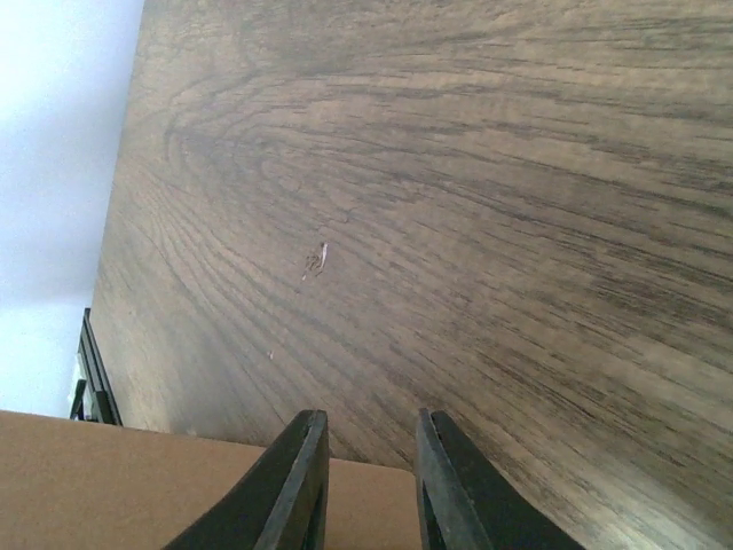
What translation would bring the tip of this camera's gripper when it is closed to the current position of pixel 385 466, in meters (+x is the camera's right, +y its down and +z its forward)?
(0.006, 0.033, 0.061)

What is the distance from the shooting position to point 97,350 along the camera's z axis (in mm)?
569

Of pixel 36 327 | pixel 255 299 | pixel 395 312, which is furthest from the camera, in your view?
pixel 36 327

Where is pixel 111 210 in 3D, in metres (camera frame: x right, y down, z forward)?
(-0.325, -0.083, 0.570)

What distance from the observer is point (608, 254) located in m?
0.11

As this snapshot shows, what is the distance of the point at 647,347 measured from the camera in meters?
0.10

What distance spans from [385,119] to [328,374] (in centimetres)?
10.6

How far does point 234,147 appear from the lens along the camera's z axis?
286 mm

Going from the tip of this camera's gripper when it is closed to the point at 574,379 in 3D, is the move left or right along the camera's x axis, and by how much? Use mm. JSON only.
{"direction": "right", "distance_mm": 51}

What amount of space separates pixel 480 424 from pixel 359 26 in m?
0.17

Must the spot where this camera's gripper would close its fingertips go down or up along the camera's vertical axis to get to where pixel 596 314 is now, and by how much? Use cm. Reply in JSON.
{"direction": "up", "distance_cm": 2.5}

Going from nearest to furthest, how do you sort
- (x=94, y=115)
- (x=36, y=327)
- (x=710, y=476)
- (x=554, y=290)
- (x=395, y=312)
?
1. (x=710, y=476)
2. (x=554, y=290)
3. (x=395, y=312)
4. (x=94, y=115)
5. (x=36, y=327)

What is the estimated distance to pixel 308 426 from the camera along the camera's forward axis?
0.08 metres

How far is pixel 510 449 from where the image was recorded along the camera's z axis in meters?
0.12

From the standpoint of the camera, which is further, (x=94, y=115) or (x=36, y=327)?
(x=36, y=327)

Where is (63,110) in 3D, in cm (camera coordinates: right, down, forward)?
(-39.3, -21.5, 57.8)

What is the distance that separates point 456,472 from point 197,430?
0.27m

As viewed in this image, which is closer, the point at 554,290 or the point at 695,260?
the point at 695,260

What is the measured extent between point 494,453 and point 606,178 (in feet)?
0.26

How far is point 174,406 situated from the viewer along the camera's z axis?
1.080 ft

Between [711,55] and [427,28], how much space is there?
9.4cm

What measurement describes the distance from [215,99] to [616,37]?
0.912 feet

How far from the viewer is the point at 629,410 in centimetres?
10.0

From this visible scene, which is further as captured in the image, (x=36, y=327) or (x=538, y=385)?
(x=36, y=327)

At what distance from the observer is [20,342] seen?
63.8 centimetres

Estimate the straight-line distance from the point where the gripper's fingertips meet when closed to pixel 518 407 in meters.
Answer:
0.05

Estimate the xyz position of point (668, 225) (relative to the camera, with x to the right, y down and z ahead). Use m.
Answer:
(0.067, -0.011, 0.098)
